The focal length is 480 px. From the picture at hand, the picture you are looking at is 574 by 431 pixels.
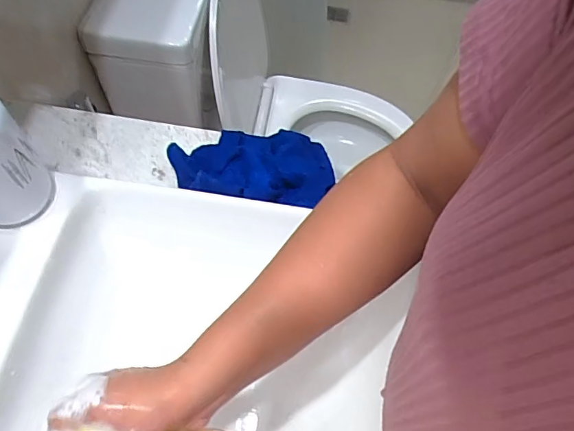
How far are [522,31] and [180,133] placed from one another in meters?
0.42

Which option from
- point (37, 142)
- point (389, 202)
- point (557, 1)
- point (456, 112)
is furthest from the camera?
point (37, 142)

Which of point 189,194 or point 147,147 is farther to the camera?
point 147,147

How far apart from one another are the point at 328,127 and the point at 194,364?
3.300 feet

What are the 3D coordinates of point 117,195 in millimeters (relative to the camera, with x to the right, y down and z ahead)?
(-172, -20, 485)

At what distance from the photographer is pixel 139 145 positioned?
55.6 centimetres

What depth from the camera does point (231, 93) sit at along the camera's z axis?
118.3cm

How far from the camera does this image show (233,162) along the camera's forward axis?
1.658 feet

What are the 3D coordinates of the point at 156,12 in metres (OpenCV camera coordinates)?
(-0.232, -0.359, 0.848)

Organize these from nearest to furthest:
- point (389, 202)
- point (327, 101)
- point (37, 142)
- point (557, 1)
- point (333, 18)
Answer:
1. point (557, 1)
2. point (389, 202)
3. point (37, 142)
4. point (327, 101)
5. point (333, 18)

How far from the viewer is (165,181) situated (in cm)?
53.4

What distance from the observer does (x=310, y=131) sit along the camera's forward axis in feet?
4.18

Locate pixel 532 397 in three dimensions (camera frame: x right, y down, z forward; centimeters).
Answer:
(8.5, 6.3, 16.7)

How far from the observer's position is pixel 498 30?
240 mm

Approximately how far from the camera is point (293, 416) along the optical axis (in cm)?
48.3

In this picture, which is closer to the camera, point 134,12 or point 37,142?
point 37,142

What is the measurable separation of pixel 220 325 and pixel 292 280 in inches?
2.46

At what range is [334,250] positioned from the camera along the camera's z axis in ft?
1.12

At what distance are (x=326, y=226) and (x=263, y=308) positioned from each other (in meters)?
0.07

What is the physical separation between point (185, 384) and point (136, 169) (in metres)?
0.28

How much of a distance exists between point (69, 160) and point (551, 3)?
0.49 metres

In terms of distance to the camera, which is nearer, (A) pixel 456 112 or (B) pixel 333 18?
(A) pixel 456 112

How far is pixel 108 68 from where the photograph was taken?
0.77 meters
